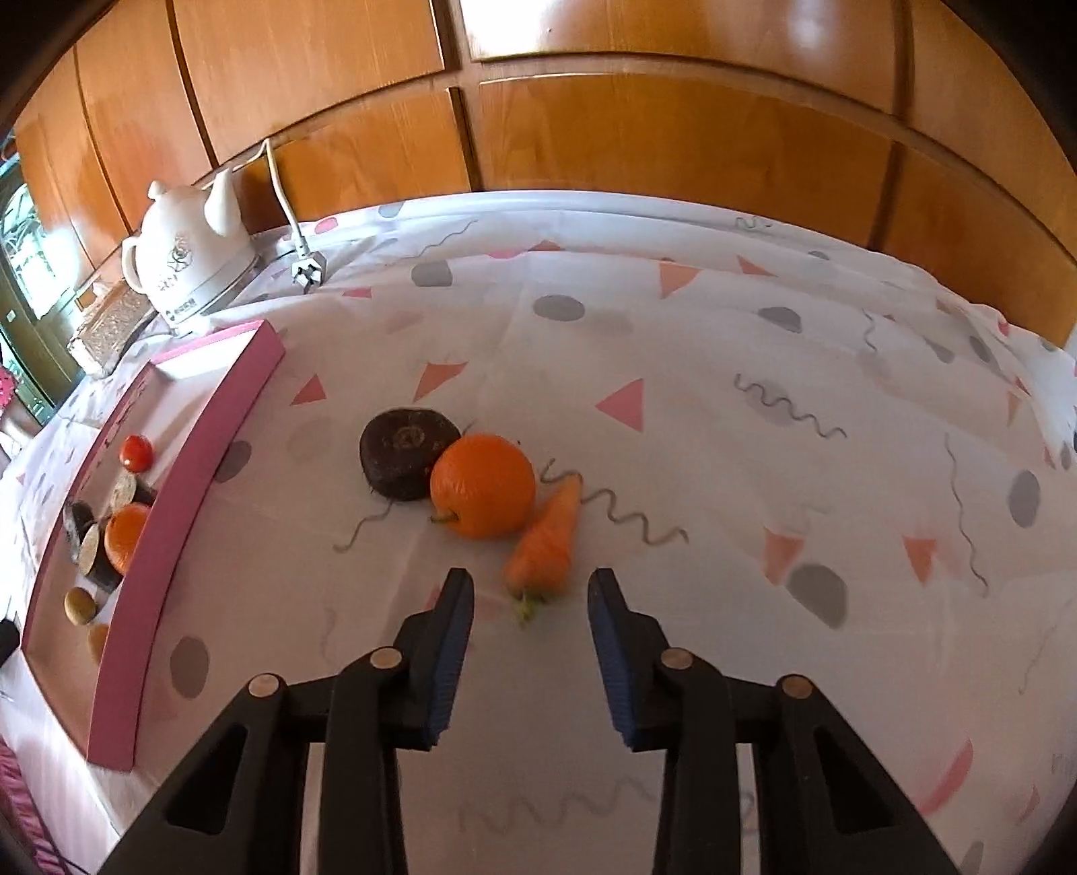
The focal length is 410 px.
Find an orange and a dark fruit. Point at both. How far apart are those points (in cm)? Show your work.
Orange: at (484, 478), depth ≈ 13.9 cm
Dark fruit: at (402, 445), depth ≈ 16.3 cm
Offset in the image plane ≈ 3.9 cm
Depth offset = 16.3 - 13.9 = 2.4 cm
Distance = √(offset in the image plane² + depth offset²) = √(3.9² + 2.4²) = 4.6 cm
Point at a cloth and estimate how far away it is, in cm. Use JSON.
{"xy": [839, 447], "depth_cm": 16.1}
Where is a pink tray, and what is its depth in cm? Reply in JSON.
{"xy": [196, 393], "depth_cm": 24.3}
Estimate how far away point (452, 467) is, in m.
0.141
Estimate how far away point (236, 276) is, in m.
0.352
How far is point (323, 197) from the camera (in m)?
0.356
